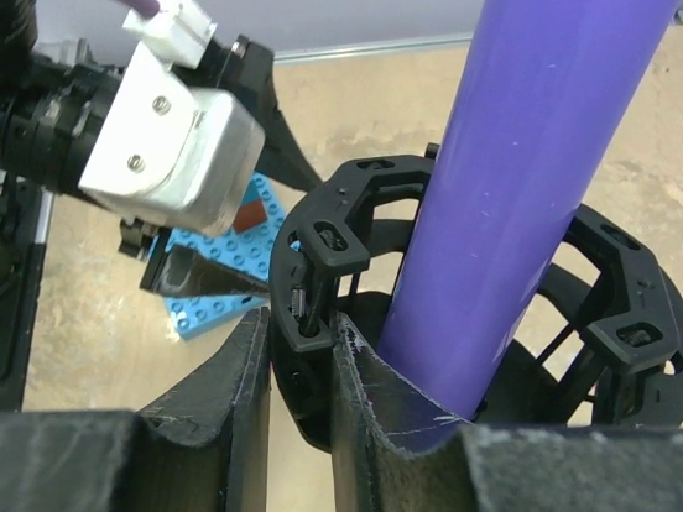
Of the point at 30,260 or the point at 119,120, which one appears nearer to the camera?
the point at 119,120

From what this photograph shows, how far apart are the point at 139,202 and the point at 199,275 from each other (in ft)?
0.25

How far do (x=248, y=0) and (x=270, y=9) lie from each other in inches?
1.05

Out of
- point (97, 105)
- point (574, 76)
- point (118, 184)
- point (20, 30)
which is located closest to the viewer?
point (574, 76)

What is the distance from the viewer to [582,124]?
10.5 cm

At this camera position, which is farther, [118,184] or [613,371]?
[118,184]

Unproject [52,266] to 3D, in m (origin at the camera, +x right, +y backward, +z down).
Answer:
(-0.271, -0.485, 0.010)

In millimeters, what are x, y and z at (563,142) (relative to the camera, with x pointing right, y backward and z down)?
(42, -106, -22)

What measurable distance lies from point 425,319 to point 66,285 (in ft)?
1.45

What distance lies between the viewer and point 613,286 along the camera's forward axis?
14.4 centimetres

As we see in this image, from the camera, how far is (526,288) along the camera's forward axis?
126mm

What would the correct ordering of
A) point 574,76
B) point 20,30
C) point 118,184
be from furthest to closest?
point 20,30 > point 118,184 > point 574,76

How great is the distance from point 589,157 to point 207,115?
0.11m

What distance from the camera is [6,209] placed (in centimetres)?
49.4

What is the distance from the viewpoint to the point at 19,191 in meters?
0.51

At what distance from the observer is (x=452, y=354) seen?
0.13 m

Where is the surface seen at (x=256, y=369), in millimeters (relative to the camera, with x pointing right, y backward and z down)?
(-15, -95, 20)

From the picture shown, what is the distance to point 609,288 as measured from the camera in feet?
0.48

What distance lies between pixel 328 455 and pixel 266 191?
23.4cm

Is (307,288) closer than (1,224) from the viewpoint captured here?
Yes

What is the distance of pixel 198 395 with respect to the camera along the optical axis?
0.08 meters

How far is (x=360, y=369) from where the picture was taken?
0.319ft

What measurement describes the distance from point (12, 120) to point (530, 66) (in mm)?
200
